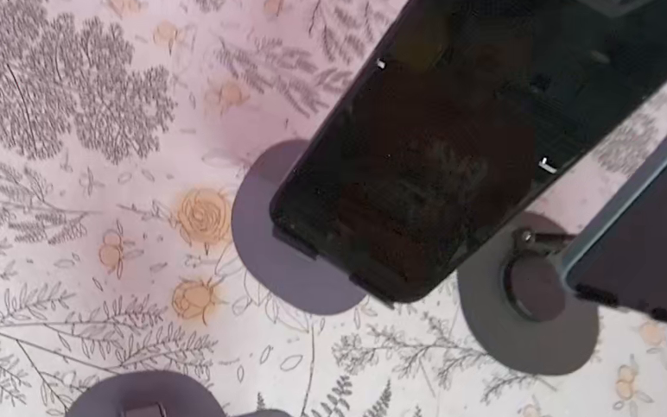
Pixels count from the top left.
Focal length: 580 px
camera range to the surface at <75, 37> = 11 in.
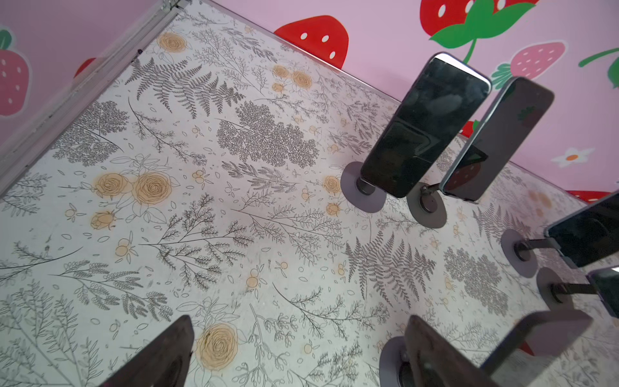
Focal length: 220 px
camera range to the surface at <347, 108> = 16 in.
